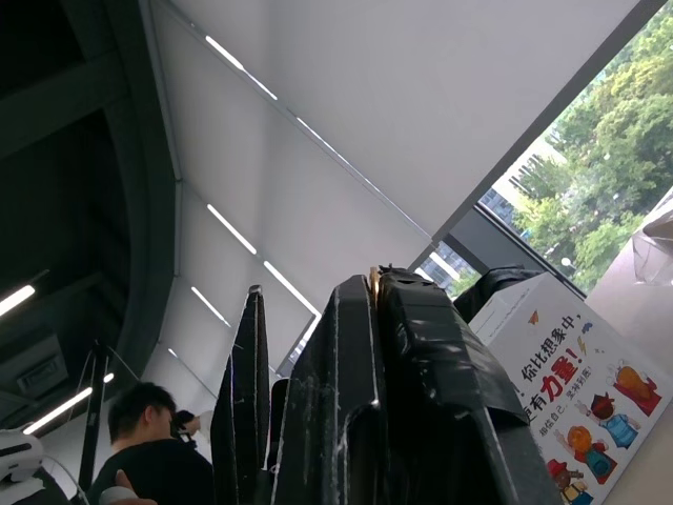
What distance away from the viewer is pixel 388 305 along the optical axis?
77 mm

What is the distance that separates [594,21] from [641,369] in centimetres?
88.7

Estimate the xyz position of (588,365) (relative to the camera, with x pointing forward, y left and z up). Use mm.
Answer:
(323, -201, -87)

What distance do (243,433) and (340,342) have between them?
0.141ft

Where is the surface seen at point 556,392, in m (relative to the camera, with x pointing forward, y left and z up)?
(0.321, -0.175, -0.107)

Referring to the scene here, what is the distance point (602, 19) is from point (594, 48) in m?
0.06

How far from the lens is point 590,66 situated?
37.55 inches

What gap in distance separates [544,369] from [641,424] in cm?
7.5

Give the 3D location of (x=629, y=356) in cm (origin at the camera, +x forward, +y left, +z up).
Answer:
(32.1, -23.2, -7.9)

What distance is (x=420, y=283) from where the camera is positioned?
84 mm

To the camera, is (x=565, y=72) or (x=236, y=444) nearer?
(x=236, y=444)

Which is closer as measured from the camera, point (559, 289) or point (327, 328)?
point (327, 328)

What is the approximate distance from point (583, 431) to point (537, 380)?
0.153 ft

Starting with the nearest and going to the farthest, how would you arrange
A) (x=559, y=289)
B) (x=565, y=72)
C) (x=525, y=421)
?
1. (x=525, y=421)
2. (x=559, y=289)
3. (x=565, y=72)

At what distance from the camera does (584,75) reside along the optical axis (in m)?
0.97

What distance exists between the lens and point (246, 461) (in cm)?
8.6

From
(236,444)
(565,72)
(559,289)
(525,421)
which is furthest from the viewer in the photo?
(565,72)

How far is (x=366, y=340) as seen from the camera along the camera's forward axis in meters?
0.06

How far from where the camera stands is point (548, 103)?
1.06m

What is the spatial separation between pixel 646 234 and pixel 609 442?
0.27 meters

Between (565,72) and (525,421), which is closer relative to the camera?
(525,421)

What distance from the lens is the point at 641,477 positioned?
0.29 meters

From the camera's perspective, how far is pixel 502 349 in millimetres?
337
